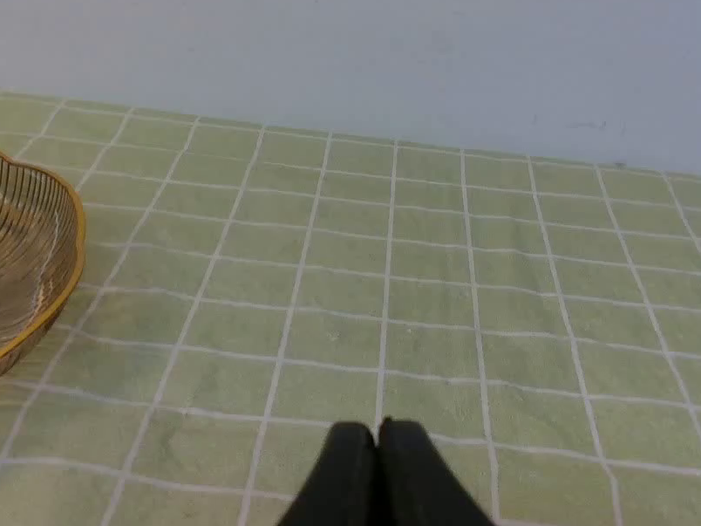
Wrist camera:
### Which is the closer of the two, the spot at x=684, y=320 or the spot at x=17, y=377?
The spot at x=17, y=377 is closer.

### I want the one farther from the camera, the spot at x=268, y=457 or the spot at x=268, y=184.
The spot at x=268, y=184 is the more distant one.

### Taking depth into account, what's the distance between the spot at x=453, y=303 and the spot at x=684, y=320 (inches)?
Close to 5.0 inches.

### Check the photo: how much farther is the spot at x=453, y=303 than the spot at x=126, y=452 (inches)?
4.1 inches more distance.

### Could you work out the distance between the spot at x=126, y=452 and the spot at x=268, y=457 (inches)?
I get 2.3 inches.

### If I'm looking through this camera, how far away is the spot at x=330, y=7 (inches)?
Close to 21.0 inches.

